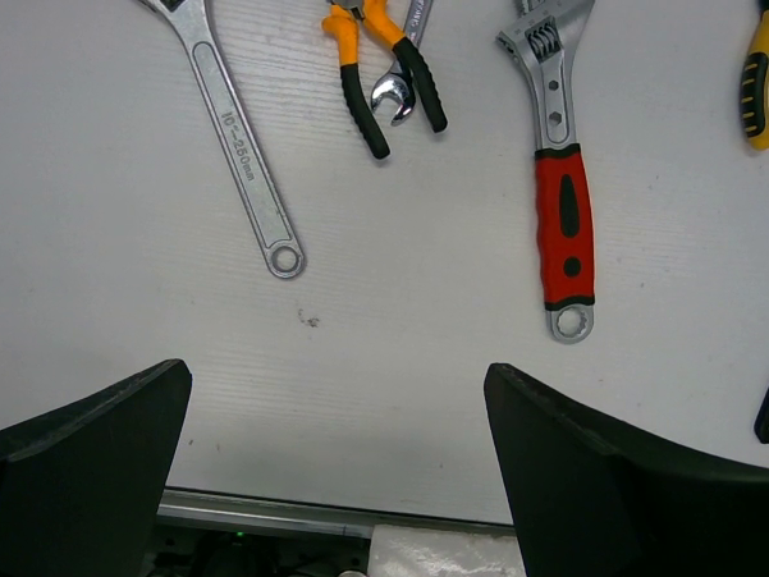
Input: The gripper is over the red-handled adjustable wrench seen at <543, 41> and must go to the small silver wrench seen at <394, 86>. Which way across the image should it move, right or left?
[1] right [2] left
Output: 2
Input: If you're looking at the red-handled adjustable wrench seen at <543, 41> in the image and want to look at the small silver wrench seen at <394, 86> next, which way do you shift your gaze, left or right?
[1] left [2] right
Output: 1
